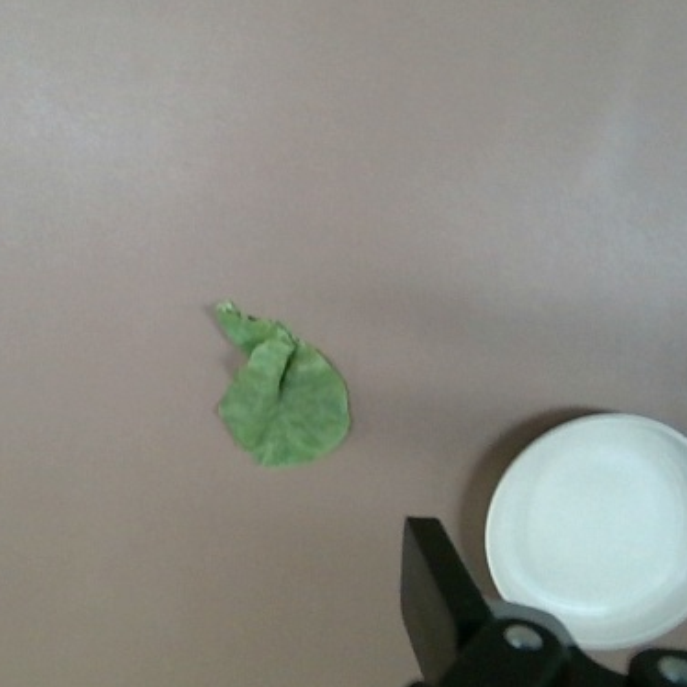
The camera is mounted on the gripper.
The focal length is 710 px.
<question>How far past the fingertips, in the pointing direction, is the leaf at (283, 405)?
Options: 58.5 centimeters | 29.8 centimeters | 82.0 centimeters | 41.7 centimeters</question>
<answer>41.7 centimeters</answer>
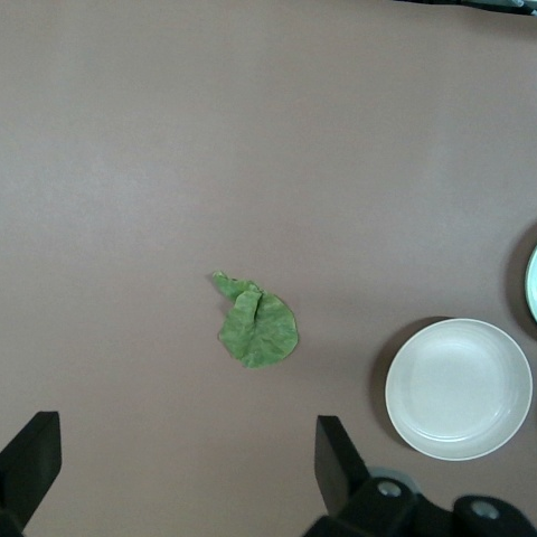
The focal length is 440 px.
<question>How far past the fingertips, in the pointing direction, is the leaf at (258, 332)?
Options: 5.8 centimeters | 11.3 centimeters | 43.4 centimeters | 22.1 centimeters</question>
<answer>43.4 centimeters</answer>
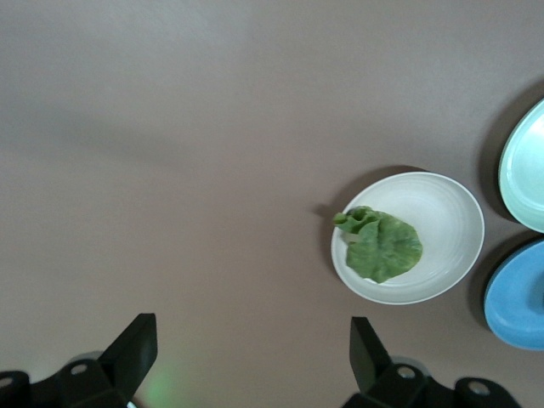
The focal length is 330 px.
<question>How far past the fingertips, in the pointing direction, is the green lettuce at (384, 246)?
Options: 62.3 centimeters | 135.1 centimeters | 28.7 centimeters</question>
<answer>28.7 centimeters</answer>
